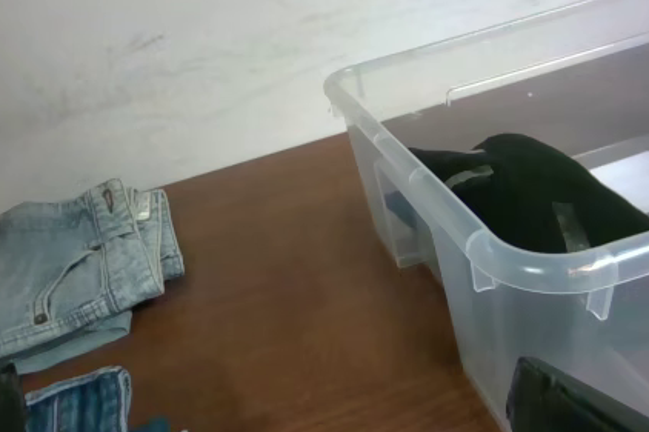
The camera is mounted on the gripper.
1. Which way, and how far, should the hand shift sideways to be centered on the jeans near (79, 255) in millimeters?
Left: 182 millimeters.
2. need to line the fingers up with the black garment near (537, 199), which way, left or right?
Right.
3. I need the approach-axis distance from the fingertips to the black garment near (537, 199). Report lengths in millimeters.
Around 207 millimeters.
4. Forward gap along the approach axis between gripper tips and the jeans near (79, 255) in millimeters?
Around 335 millimeters.
